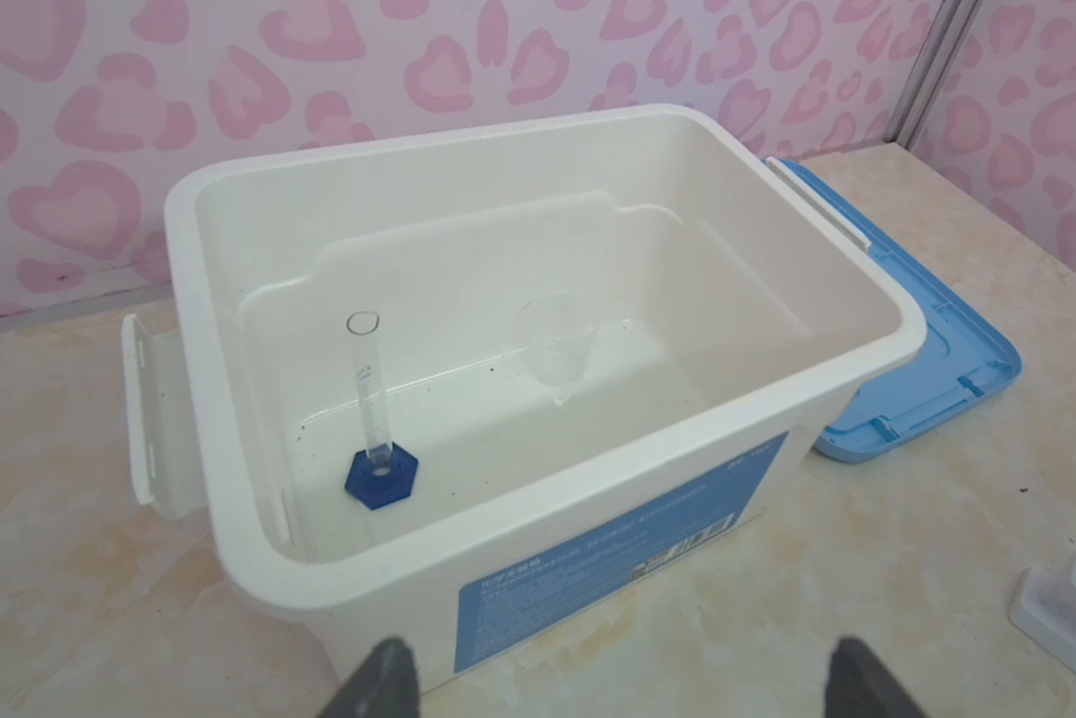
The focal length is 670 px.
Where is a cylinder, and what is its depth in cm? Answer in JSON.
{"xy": [363, 325], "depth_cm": 41.8}
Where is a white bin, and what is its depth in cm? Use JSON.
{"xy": [616, 208], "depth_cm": 48.3}
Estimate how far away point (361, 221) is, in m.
0.385
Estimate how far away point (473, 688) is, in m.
0.347
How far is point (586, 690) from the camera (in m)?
0.355
